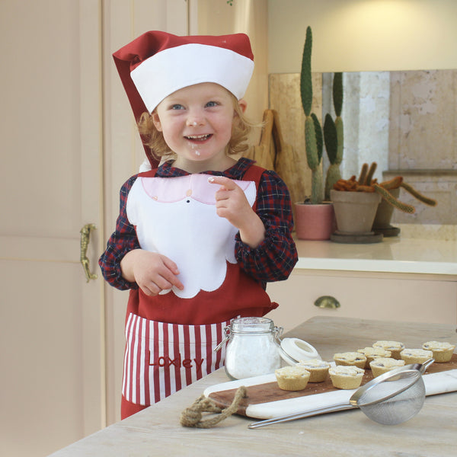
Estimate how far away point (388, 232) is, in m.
2.37
